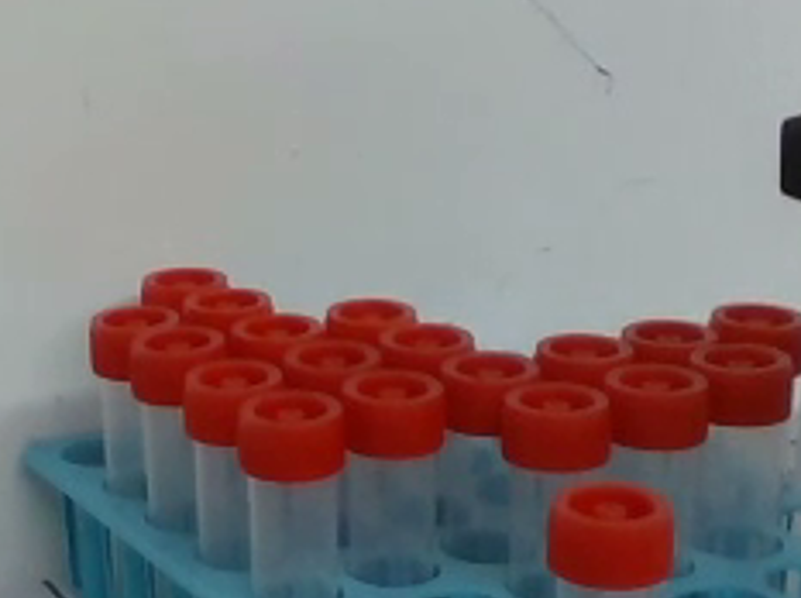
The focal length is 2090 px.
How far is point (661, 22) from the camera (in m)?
0.755
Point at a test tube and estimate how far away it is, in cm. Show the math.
Location: (287, 424)
Edges: (248, 503), (337, 496)
Size in pixels = sqrt((337 - 248)^2 + (503 - 496)^2) = 89 px
True size: about 2.4 cm
Distance from the camera = focal length * true size / size in pixels = 2090 * 2.4 / 89 = 56.4 cm
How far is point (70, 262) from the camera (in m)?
0.678
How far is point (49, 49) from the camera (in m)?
0.651
